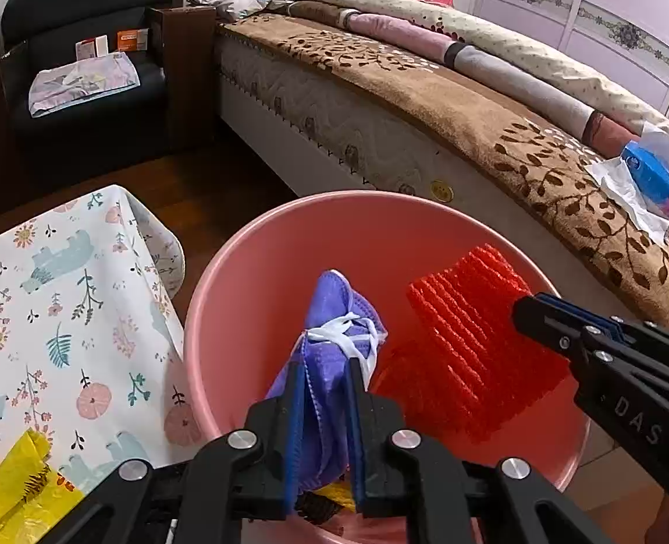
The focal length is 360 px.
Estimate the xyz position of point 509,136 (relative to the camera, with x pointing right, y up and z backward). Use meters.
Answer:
(0.254, 0.197, -0.449)

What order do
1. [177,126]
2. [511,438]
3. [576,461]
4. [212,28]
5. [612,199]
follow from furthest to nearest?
[177,126] → [212,28] → [612,199] → [511,438] → [576,461]

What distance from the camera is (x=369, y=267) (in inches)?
10.32

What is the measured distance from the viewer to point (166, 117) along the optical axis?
1.023m

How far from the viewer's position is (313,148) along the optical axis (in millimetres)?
780

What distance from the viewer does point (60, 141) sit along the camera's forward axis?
81.9 cm

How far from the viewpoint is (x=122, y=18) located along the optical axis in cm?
98.0

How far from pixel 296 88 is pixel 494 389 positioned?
2.551ft

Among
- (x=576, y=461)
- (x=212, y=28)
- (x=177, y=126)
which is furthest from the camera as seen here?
(x=177, y=126)

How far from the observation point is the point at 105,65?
859 mm

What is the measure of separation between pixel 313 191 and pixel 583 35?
2.421 m

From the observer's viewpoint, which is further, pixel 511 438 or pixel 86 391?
pixel 511 438

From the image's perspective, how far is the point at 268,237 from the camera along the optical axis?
20.7 centimetres

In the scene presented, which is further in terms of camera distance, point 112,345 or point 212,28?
point 212,28

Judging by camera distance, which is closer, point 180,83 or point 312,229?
point 312,229

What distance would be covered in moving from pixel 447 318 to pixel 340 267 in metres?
0.098

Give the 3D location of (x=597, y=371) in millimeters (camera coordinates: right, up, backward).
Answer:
(80, -29, -84)

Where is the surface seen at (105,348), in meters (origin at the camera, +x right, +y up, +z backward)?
(-0.128, -0.042, -0.167)

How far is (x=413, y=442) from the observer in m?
0.072

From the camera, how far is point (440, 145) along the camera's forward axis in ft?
1.643

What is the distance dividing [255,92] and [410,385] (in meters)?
0.905

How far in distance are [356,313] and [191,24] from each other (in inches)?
45.13

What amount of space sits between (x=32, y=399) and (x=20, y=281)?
0.314ft
